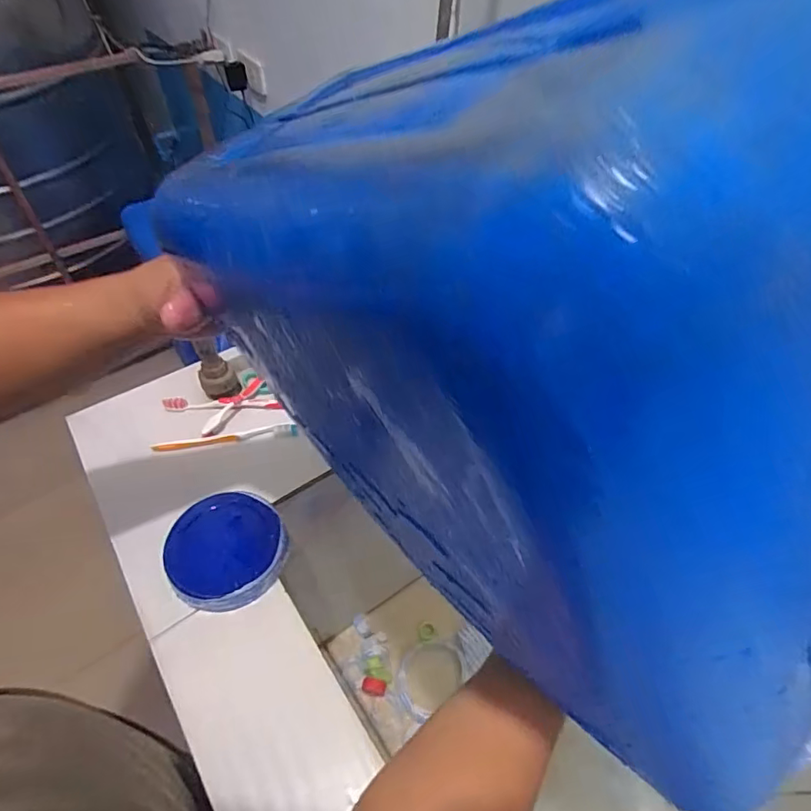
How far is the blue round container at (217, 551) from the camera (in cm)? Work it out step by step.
Opposite edges: (162, 551), (287, 551)
Actual span across the line of sight: about 13.1 cm
Apparent span = 287 - 162 = 125 px
Focal length: about 510 px
Depth = focal length * actual span / apparent span = 510 * 13.1 / 125 = 53.4 cm
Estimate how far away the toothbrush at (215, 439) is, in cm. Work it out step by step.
Opposite edges: (151, 448), (297, 427)
Actual span across the line of sight: about 18.4 cm
Apparent span = sqrt((297 - 151)^2 + (448 - 427)^2) = 148 px
Depth = focal length * actual span / apparent span = 510 * 18.4 / 148 = 63.4 cm
